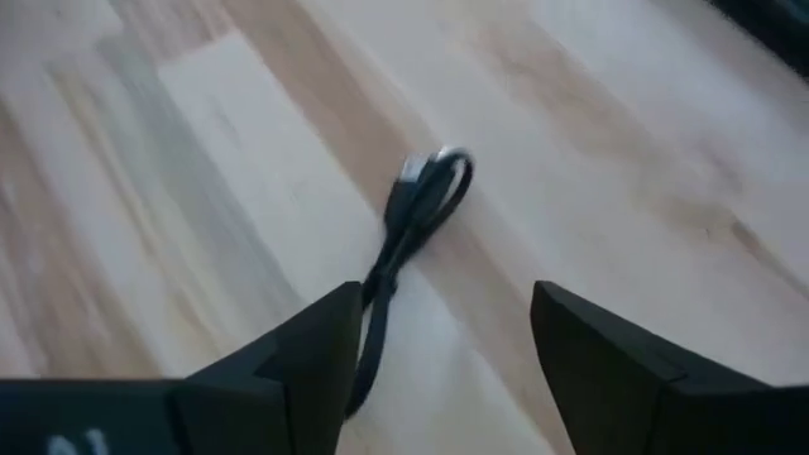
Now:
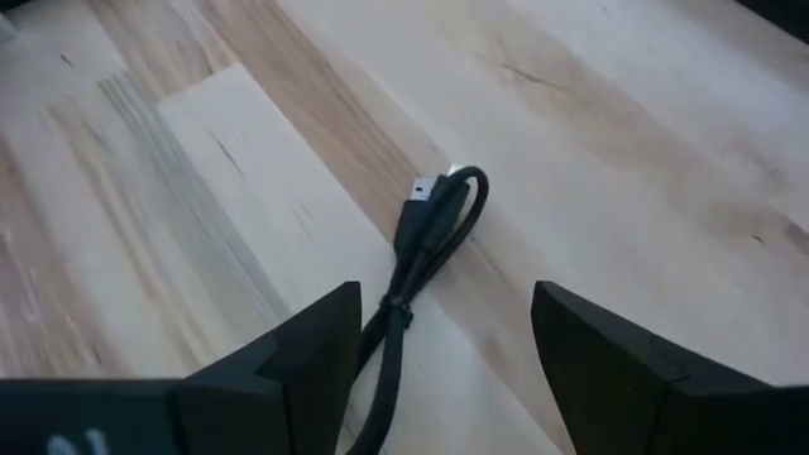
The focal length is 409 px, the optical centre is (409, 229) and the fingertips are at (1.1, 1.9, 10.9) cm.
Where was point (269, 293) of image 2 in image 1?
[264, 254]
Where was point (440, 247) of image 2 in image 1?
[427, 223]
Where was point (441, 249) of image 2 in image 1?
[428, 225]
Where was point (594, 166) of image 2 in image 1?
[573, 157]
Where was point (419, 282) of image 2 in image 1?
[406, 255]
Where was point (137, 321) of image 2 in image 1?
[138, 278]
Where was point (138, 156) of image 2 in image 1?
[136, 118]
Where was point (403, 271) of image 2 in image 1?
[392, 244]
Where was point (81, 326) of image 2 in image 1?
[84, 281]
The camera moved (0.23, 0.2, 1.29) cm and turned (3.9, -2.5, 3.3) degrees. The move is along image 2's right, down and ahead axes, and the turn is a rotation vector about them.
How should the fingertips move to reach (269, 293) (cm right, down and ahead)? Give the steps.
Match in image 1: (264, 254)
Lens distortion: small
Without the rotation = (264, 254) rotated by (-3.9, 2.5, -3.3) degrees = (285, 289)
Shift in x = 285 - 269 = 16 px
Pixels from centre = 285 - 409 = -124 px
Depth = (focal length × move right - pixels from centre × move ahead) / shift = (409 × 0.23 - (-124) × 1.29) / 16 = (94.07 - (-159.96)) / 16 = 254.03 / 16 = 15.9 cm
Right of the camera = (x - centre x) × depth / focal length = (269 - 409) × 15.9 / 409 = -5.4 cm
Down from the camera = (y - centre y) × depth / focal length = (293 - 229) × 15.9 / 409 = 2.5 cm
Offset = (right, down, depth) - fingertips = (-5.4, 2.5, 15.9) - (1.1, 1.9, 10.9) = (-6.5, 0.6, 5.0) cm
Would the fingertips close on that exact spot? no
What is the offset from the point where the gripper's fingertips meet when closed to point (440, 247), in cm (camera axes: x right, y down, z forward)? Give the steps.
Match in image 1: (427, 223)
Lens distortion: small
Without the rotation = (427, 223) rotated by (-3.9, 2.5, -3.3) degrees = (445, 249)
Shift in x = 445 - 440 = 5 px, too small to triangulate
Depth ≈ 15.4 cm
Right of the camera = (x - centre x) × depth / focal length = (440 - 409) × 15.4 / 409 = 1.2 cm
Down from the camera = (y - centre y) × depth / focal length = (247 - 229) × 15.4 / 409 = 0.7 cm
Offset = (right, down, depth) - fingertips = (1.2, 0.7, 15.4) - (1.1, 1.9, 10.9) = (0.1, -1.2, 4.5) cm
Would the fingertips close on that exact spot? no
